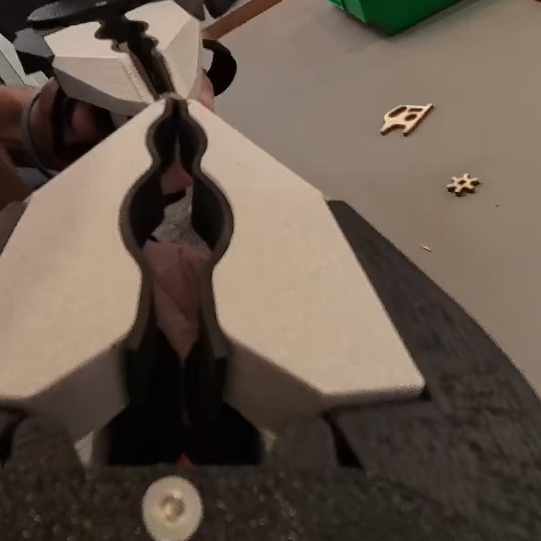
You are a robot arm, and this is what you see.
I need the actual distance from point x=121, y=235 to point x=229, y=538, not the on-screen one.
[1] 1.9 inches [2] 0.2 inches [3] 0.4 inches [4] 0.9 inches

1

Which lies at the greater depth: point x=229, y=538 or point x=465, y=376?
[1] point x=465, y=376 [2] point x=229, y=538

1

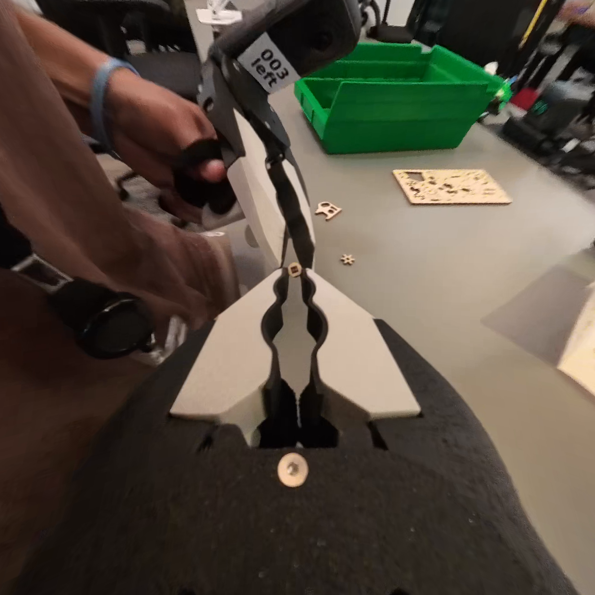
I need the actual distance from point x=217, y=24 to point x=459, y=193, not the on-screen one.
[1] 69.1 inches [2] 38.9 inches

2

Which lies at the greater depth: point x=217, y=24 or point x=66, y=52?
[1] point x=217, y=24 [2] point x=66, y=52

1

